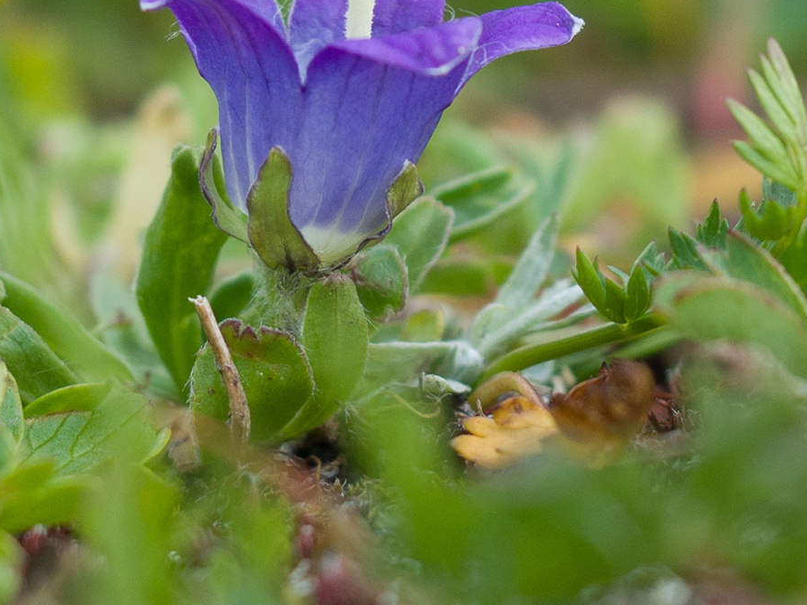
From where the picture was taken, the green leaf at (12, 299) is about 10.9 cm away.
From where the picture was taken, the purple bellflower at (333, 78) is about 10.1 cm away.
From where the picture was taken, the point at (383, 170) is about 10.4 cm away.
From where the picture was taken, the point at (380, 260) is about 10.8 cm away.
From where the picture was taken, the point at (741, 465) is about 8.4 cm away.
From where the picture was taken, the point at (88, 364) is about 10.8 cm away.
